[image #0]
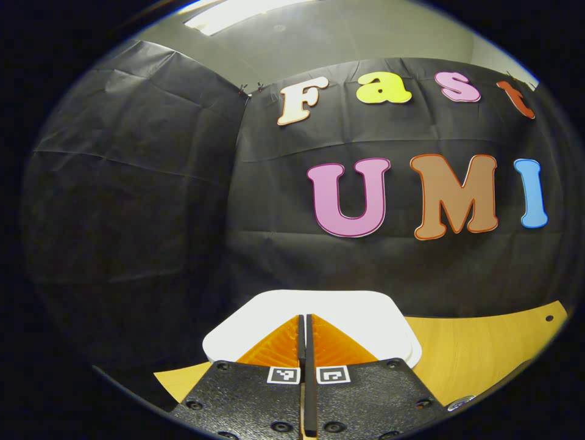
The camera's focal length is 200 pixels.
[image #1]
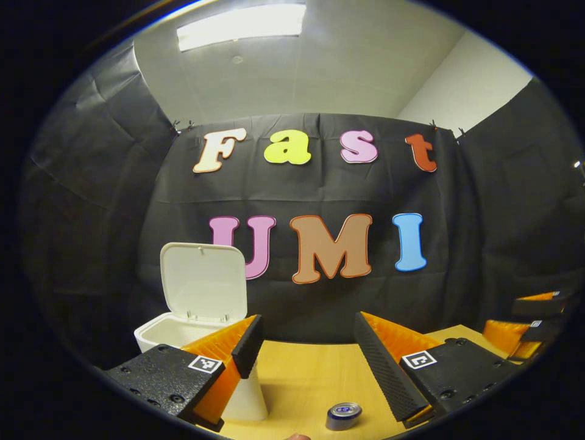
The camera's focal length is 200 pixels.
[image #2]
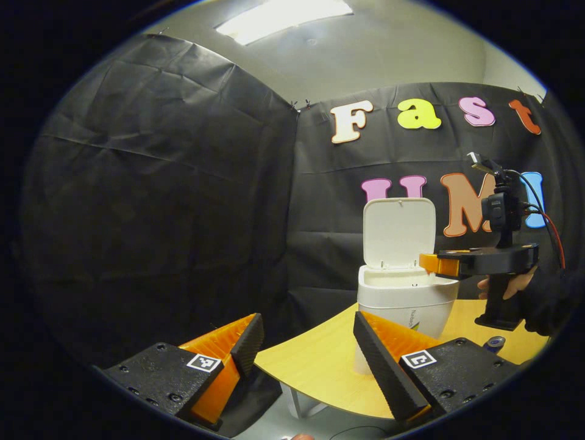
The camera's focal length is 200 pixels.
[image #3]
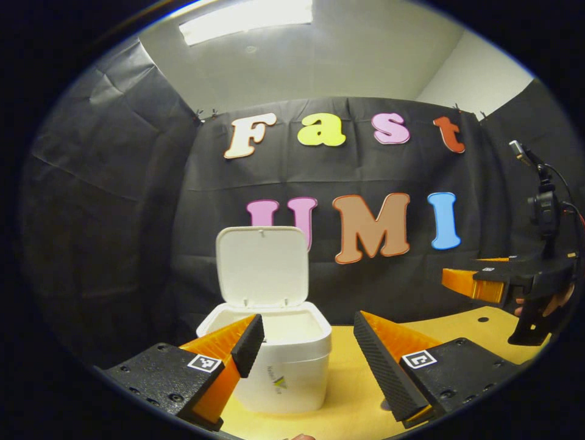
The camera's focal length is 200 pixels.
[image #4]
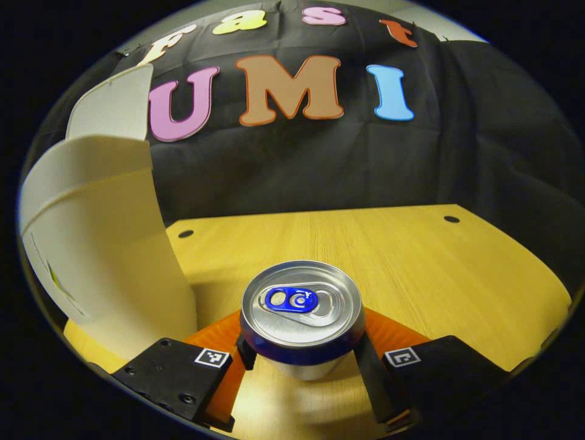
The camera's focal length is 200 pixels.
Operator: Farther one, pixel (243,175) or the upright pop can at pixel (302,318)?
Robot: Pixel (243,175).
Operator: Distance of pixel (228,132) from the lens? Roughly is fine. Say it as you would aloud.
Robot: Twenty-one inches.
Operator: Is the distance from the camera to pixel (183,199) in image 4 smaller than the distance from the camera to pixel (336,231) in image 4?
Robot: No.
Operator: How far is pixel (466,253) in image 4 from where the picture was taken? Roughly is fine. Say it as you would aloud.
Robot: Twelve inches.
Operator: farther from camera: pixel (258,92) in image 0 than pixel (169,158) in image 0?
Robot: Yes.
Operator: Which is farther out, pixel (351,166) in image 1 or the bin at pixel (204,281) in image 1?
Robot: Pixel (351,166) in image 1.
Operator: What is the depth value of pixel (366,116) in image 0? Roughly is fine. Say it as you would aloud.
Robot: Twenty-three inches.
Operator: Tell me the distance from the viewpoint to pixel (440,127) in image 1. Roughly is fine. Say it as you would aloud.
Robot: Thirty-three inches.
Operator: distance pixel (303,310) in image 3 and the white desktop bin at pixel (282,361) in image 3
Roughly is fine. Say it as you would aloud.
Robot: Seven inches.
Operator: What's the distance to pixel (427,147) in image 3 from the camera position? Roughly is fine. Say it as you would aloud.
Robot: Twenty-seven inches.
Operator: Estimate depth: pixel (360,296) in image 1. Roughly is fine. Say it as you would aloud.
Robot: Twenty-seven inches.
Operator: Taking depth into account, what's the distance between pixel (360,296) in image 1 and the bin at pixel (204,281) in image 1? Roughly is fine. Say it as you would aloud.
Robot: Twenty-four inches.
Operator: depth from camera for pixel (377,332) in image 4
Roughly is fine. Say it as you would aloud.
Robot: Three inches.
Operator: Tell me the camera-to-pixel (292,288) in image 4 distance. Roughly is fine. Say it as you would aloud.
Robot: Four inches.
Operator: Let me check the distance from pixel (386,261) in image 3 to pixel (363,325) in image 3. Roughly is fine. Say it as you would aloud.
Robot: Twenty-seven inches.
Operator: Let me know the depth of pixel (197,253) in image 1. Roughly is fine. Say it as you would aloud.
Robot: Fourteen inches.
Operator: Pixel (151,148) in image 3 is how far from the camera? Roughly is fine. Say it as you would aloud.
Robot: Twenty-five inches.
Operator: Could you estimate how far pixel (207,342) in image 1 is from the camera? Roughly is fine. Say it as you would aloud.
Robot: Three inches.
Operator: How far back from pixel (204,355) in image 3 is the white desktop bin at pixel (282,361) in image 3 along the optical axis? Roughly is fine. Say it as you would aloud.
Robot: Six inches.
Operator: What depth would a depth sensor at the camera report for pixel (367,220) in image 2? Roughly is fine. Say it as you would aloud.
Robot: Eighteen inches.
